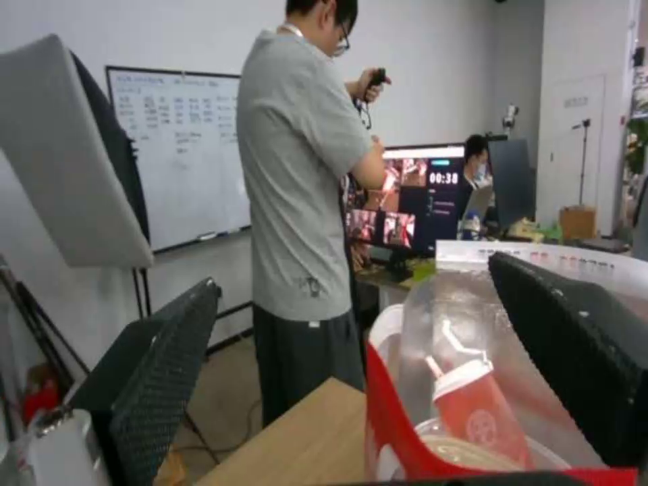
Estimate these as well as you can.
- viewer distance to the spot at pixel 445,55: 445.2 centimetres
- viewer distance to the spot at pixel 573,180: 457.8 centimetres
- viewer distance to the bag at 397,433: 26.6 centimetres
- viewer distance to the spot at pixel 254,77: 90.6 centimetres
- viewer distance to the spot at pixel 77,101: 107.3 centimetres
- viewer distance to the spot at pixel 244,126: 94.6 centimetres
